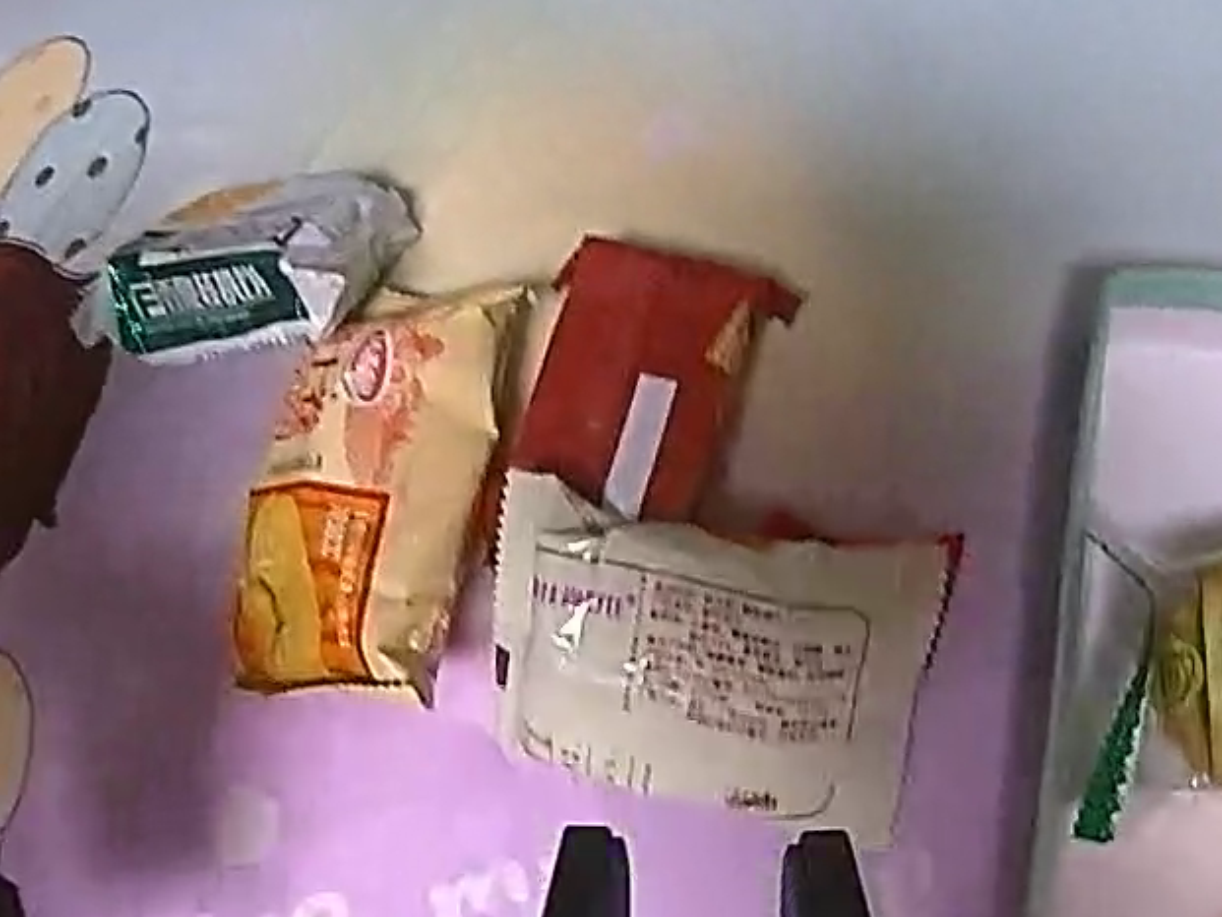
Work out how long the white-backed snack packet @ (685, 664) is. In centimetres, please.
approximately 8 centimetres
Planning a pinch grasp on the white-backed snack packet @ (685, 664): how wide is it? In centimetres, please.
approximately 5 centimetres
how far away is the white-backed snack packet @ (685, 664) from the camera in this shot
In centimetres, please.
approximately 23 centimetres
